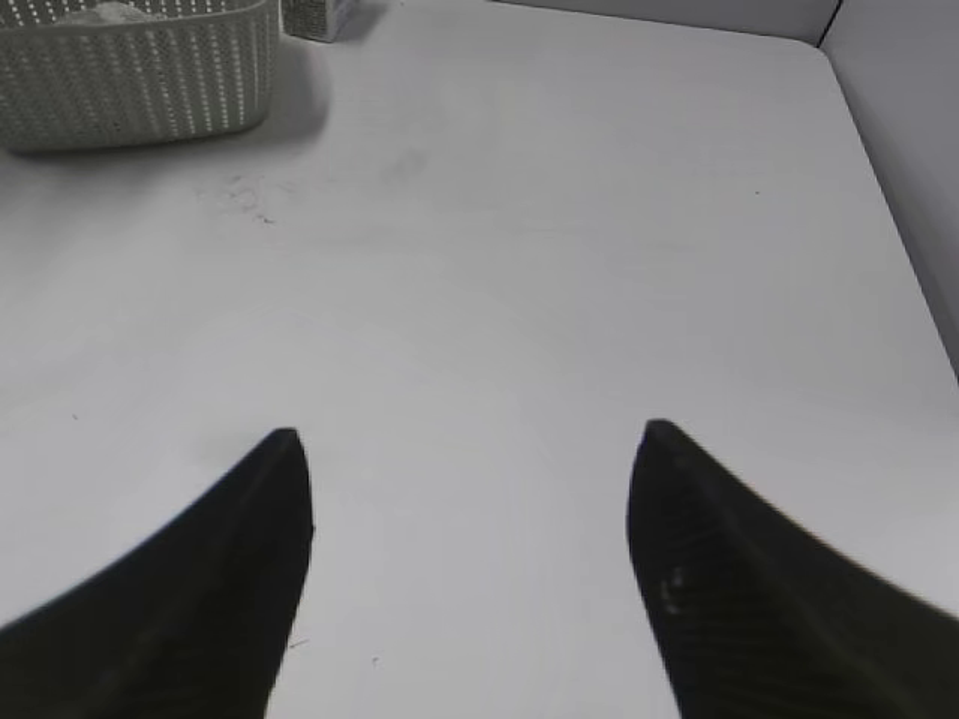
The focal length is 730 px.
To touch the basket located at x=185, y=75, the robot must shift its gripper 16.2 centimetres left, 3.1 centimetres up and 35.9 centimetres forward.
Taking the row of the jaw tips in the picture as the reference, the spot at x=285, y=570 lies below it.
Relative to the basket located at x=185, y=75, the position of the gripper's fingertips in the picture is lower.
